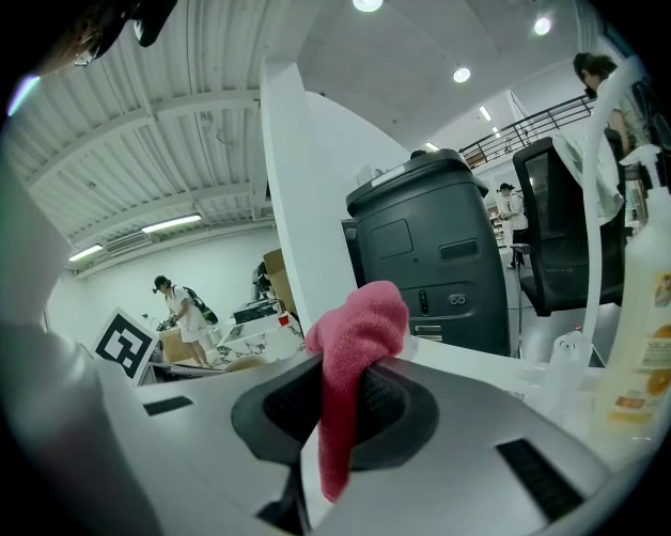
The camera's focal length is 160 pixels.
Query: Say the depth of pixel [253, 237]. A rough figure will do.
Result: 379 cm
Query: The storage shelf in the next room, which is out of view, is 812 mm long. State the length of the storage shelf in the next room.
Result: 812 mm
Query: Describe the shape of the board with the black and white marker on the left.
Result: It is a flat square, tilted so that it looks like a diamond.
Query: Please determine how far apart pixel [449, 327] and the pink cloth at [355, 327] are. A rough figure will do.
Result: 58 cm
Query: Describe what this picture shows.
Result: A gripper holds a soft piece of fabric over a white surface in a bright indoor space, with a large dark machine, an office chair, a pump bottle and several people around it.
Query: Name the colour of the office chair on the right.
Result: Black
